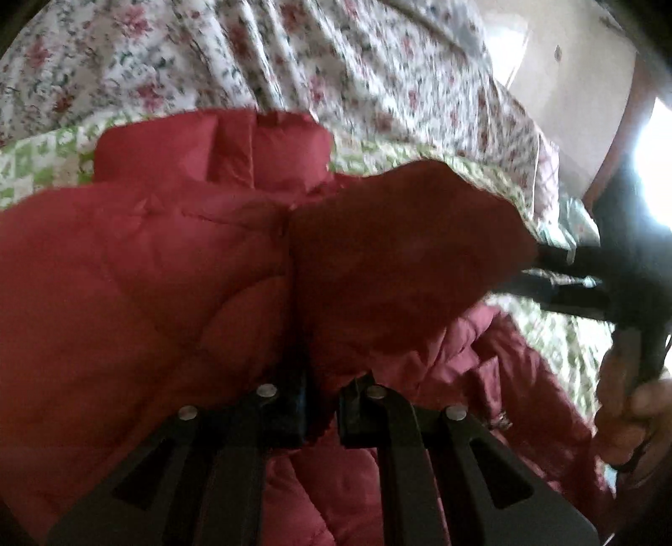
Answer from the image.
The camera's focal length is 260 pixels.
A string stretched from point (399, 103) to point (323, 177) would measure 0.278 metres.
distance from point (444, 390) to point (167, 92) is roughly 0.417 metres
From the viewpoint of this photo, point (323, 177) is 0.274 metres away.
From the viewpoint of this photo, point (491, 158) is 0.578 metres away.
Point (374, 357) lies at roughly 0.098 metres from the camera.
